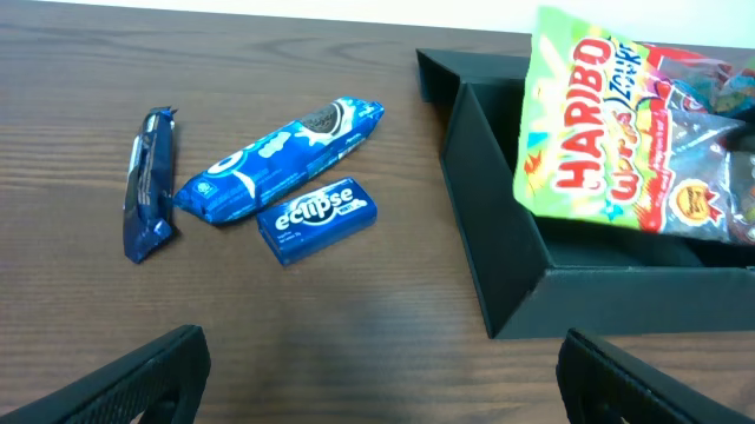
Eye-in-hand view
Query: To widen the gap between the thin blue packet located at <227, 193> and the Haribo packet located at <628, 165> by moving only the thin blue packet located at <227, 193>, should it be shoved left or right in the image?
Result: left
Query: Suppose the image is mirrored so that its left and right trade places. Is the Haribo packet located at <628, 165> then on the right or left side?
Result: left
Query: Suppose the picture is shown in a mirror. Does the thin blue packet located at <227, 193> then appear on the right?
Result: yes
